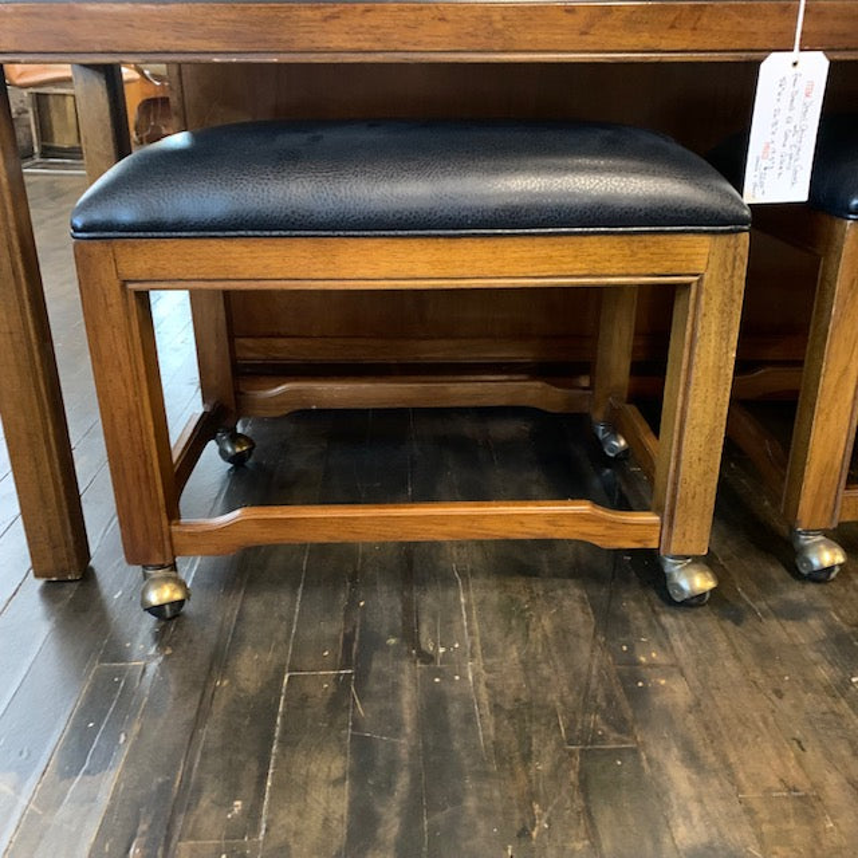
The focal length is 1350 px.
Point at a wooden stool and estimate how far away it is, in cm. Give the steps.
Location: (410, 246)
Opposite edges: (83, 304), (738, 304)
Size in the image = 738 - 83 = 655 px
Actual size ~ 54.2 cm
Depth = focal length * actual size / size in the image = 1350 * 54.2 / 655 = 111.7 cm
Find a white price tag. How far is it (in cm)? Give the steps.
Location: (784, 126)
Opposite edges: (771, 201), (799, 52)
Size in the image = sqrt((799 - 771)**2 + (201 - 52)**2) = 152 px
Actual size ~ 12.4 cm
Depth = focal length * actual size / size in the image = 1350 * 12.4 / 152 = 110.1 cm
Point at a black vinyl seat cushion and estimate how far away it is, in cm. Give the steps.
Location: (409, 185)
Opposite edges: (87, 191), (720, 180)
Size in the image = sqrt((720 - 87)**2 + (191 - 180)**2) = 633 px
Actual size ~ 51.4 cm
Depth = focal length * actual size / size in the image = 1350 * 51.4 / 633 = 109.6 cm
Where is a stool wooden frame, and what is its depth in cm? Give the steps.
Location: (418, 271)
Opposite edges: (97, 378), (729, 384)
Size in the image = sqrt((729 - 97)**2 + (384 - 378)**2) = 632 px
Actual size ~ 54.9 cm
Depth = focal length * actual size / size in the image = 1350 * 54.9 / 632 = 117.3 cm
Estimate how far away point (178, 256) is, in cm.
110.4
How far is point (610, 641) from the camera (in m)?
1.211
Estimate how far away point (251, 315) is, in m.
1.647
